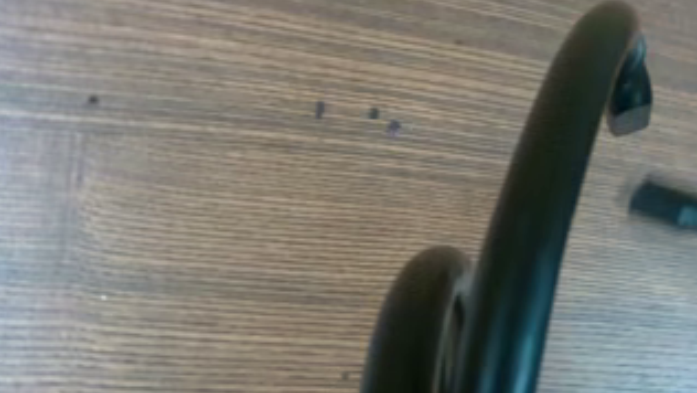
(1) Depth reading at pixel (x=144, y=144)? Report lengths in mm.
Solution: 244 mm
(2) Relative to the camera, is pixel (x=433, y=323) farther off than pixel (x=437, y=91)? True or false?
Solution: false
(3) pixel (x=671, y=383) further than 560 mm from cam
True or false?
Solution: false
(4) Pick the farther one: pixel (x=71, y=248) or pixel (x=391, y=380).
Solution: pixel (x=71, y=248)
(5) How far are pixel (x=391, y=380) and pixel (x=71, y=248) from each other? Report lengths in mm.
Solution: 187 mm
